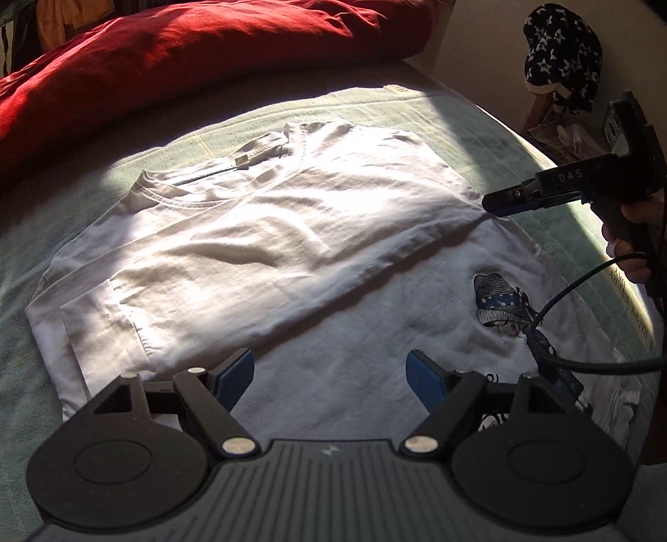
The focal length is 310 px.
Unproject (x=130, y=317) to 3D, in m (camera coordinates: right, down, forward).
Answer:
(-0.144, 0.026, 0.189)

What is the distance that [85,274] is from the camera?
0.204 m

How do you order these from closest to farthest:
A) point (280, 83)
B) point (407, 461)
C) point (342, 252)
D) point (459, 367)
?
point (407, 461) < point (459, 367) < point (342, 252) < point (280, 83)

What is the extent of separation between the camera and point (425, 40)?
62.3cm

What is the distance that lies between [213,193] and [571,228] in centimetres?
48.1

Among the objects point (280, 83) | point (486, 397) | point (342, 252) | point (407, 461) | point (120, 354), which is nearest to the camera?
point (407, 461)

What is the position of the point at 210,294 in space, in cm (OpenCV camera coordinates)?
(-8.7, 0.9, 21.4)

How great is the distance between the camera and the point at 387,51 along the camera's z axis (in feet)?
1.859

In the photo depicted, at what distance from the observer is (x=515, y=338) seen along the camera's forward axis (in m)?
0.230

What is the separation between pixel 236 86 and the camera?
0.420 metres

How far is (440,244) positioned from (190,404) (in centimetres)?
24.9

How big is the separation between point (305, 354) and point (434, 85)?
669mm

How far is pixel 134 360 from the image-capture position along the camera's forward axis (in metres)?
0.171

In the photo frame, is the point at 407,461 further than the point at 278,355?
No

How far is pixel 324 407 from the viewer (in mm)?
182

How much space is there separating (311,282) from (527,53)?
1612 millimetres

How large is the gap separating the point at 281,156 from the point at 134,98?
0.858 ft

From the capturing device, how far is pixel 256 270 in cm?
23.0

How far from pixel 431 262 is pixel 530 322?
114 millimetres

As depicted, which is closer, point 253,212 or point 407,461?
point 407,461

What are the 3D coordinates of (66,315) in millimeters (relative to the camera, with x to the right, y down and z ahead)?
(-208, 27, 178)

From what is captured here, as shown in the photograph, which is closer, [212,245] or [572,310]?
[212,245]

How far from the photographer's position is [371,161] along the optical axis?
1.031 ft
